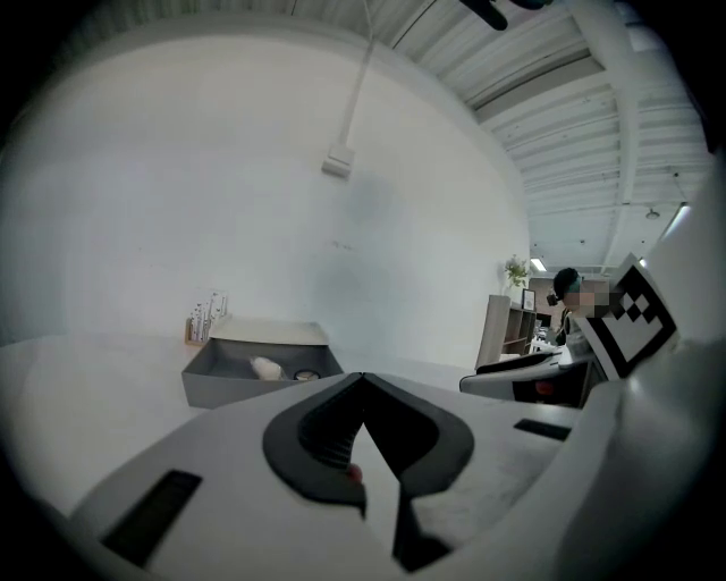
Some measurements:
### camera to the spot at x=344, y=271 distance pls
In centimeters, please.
~49.9 centimeters

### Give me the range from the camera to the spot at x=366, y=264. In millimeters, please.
~529 millimeters

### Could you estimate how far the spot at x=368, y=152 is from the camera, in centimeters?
~50.0 centimeters

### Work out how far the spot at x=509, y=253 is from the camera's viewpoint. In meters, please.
~1.049 meters

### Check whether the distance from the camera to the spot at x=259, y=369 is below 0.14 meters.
no

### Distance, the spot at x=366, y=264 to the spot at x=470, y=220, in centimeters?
~66.4 centimeters

